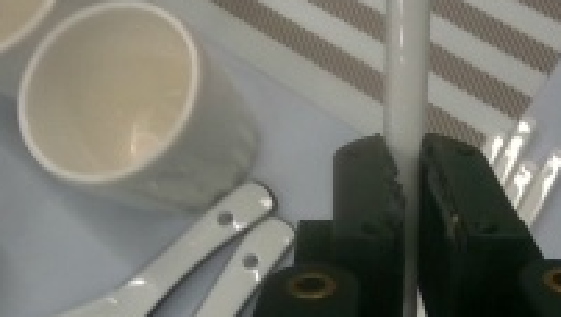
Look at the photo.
Q1. Would you say the spot at pixel (412, 1) is behind the spot at pixel (34, 51), depth-wise, from the camera's view? Yes or no?
A1. No.

Q2. Depth of the white chopstick at (406, 18) from the viewer, in centimetres? A rough figure will do. Leave out the unit.
A2. 9

Q3. How far does the spot at pixel (62, 196) lie from the point of view of this shot, in centimetres? A rough figure will do. Leave out the unit.
A3. 27

Q4. I want to know how far the white chopstick at (406, 18) is from the spot at pixel (240, 157). (in centimetres) A rough figure will do. Leave out the unit.
A4. 15

